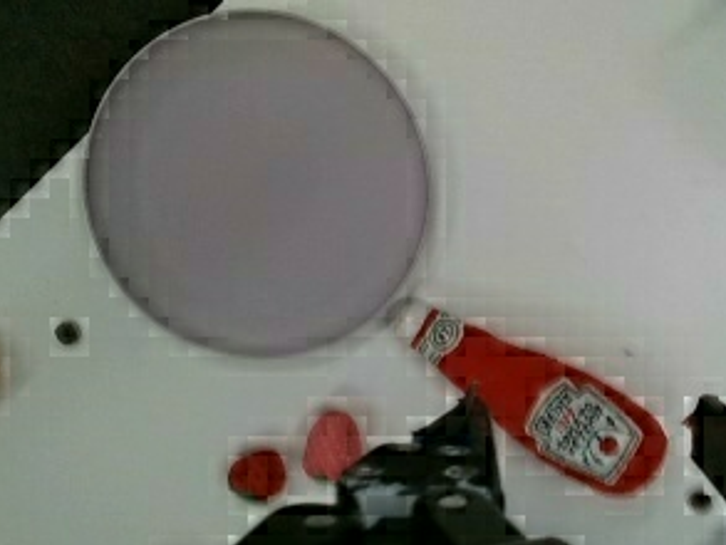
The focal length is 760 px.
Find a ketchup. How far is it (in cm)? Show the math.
Position in the image: (576, 422)
Opposite edges: (398, 316), (655, 471)
Apparent size = √((655 - 398)² + (471 - 316)²) = 300 px
True size ≈ 20.6 cm
Distance = focal length · true size / apparent size = 760 · 20.6 / 300 = 52.2 cm
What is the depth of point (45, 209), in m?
0.552
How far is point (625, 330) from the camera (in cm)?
55.8
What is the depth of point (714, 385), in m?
0.560
